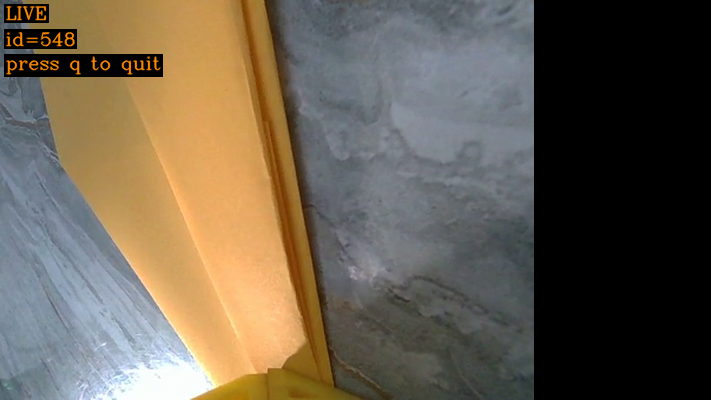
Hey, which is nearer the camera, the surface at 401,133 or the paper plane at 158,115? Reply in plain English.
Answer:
The surface at 401,133 is closer.
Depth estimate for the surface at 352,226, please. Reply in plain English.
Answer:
Looks like 7.1 centimetres.
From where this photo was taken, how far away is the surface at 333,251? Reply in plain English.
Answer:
I'd say 7.5 centimetres.
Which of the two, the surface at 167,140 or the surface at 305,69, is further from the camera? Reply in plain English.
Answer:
The farther one is the surface at 167,140.
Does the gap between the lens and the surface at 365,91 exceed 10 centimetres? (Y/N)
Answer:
N
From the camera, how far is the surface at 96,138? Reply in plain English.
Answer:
Close to 12.5 centimetres.
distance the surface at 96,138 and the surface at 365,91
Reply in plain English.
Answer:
They're about 8.5 centimetres apart.
